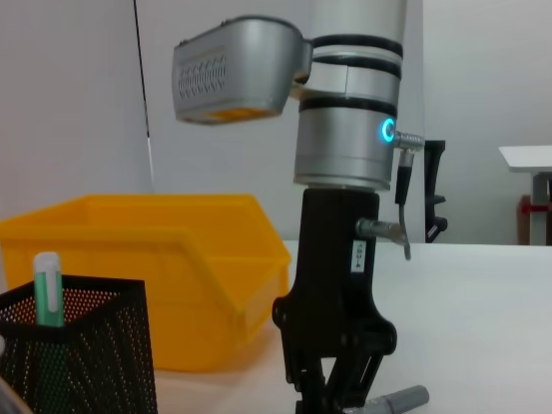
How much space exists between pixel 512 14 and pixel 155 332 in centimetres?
216.9

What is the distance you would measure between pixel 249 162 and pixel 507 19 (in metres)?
1.742

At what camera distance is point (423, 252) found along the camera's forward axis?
0.783 m

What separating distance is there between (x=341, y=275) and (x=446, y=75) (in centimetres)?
215.0

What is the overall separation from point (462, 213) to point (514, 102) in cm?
46.3

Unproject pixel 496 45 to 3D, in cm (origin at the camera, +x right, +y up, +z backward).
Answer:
(81.5, 59.9, -228.1)

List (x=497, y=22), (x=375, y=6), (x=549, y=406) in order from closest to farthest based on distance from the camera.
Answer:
(x=375, y=6) → (x=549, y=406) → (x=497, y=22)

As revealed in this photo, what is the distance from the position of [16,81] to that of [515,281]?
1.875 feet

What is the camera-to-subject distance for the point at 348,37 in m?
0.318

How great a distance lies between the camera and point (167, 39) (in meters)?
0.875

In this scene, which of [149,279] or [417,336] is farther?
[417,336]

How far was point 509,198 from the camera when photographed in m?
2.392

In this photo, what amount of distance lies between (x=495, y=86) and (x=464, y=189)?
403mm

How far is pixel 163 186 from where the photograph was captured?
3.037 ft

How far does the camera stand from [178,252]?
444 millimetres

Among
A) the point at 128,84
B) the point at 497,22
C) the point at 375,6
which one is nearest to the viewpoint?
the point at 375,6

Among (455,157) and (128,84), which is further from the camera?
(455,157)

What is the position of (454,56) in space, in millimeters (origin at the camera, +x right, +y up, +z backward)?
(668, 565, -2302)

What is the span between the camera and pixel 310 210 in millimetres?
339

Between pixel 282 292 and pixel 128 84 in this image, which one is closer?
pixel 282 292

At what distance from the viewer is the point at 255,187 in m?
0.900

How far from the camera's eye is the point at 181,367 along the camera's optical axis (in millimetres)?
481

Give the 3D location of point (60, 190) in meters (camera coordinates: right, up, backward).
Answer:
(-0.254, 0.020, -0.716)
